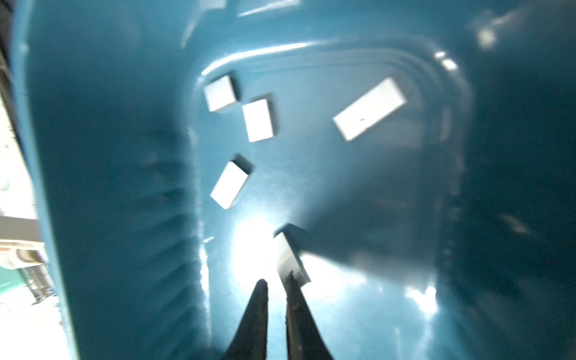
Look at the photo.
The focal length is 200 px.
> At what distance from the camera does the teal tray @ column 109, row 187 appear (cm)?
9.3
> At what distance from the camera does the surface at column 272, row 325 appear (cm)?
12.8
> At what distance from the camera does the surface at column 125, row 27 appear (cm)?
7.5
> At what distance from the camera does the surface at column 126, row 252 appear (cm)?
10.2
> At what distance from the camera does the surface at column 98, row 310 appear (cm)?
9.2
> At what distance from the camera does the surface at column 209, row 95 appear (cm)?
10.7
